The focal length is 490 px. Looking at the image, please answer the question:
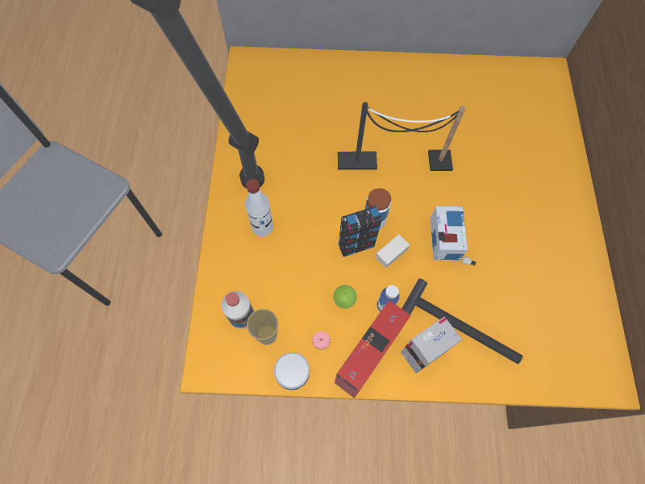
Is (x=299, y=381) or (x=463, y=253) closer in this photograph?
(x=299, y=381)

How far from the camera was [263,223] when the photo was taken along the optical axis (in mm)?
1259

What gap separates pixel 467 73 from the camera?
5.136 ft

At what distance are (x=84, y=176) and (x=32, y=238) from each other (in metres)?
0.296

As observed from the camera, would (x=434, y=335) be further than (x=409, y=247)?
No

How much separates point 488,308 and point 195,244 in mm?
1448

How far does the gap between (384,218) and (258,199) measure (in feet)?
1.106

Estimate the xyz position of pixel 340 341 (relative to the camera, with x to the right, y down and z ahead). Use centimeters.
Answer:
(4.6, 25.0, 122.1)

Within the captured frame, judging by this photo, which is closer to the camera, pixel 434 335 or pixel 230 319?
pixel 434 335

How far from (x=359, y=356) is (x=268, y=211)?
0.431 metres

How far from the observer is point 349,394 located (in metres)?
1.170

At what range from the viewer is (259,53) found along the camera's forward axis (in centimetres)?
158.9

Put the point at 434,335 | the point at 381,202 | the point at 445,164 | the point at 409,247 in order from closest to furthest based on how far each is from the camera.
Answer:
the point at 434,335 < the point at 381,202 < the point at 409,247 < the point at 445,164

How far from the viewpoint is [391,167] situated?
56.05 inches

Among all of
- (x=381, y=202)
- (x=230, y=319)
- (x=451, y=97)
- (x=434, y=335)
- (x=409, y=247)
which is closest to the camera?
(x=434, y=335)

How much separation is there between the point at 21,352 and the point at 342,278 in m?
1.587

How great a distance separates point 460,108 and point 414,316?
1.757 ft

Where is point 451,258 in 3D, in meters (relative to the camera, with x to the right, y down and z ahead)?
(0.343, 0.044, 1.297)

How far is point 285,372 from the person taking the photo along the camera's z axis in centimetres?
115.5

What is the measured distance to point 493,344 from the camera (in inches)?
47.15

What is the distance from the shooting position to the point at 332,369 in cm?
119.4

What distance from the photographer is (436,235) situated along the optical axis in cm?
127.9

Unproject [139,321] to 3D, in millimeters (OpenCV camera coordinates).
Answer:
(-798, 347, 2124)
